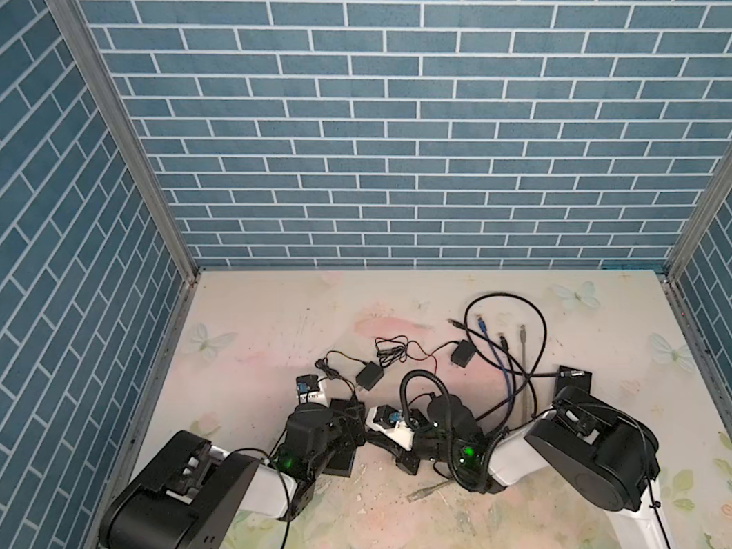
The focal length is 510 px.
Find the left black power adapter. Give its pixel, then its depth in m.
(372, 374), 1.030 m
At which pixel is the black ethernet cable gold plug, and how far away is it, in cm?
(466, 328), 111.4 cm
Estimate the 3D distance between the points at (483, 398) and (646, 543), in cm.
45.1
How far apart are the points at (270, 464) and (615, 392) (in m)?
0.684
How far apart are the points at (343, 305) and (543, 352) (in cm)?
45.8
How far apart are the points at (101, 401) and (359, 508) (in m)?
0.508
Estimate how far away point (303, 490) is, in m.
0.717
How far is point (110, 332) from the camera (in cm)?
96.1
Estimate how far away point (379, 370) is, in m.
1.039
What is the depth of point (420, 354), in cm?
107.9
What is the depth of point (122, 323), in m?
0.992
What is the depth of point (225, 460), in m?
0.512
